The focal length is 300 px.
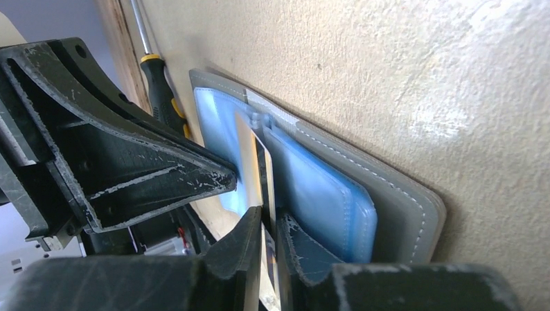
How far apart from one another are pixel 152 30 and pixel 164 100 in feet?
0.227

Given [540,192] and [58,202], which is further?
[58,202]

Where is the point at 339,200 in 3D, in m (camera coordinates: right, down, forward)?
(0.020, 0.014, 0.096)

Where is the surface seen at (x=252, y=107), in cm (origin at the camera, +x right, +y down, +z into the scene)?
(-1.1, -2.2, 14.3)

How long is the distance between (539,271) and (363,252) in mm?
42

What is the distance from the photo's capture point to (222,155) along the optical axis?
0.184 metres

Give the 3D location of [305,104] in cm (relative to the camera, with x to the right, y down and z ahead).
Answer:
(1.1, -1.9, 11.2)

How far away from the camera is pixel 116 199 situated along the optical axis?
0.566 feet

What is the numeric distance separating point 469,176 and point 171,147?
14.2 cm

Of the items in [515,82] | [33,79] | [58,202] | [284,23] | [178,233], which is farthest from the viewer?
[178,233]

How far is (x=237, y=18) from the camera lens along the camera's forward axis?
0.135m

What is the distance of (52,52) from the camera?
0.145 m

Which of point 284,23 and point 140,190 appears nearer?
point 284,23

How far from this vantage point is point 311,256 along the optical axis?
0.272ft

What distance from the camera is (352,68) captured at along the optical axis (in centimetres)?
8.7

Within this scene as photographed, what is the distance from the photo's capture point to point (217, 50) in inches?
6.53

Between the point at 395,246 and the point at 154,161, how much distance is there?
5.21 inches

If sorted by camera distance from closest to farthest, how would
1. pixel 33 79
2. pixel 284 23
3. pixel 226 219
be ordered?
pixel 284 23
pixel 33 79
pixel 226 219

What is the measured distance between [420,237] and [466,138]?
1.13 inches

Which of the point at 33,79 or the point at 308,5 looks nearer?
the point at 308,5

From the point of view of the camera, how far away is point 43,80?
0.132 metres

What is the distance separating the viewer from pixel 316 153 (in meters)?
0.110

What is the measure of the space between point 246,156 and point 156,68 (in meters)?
0.168
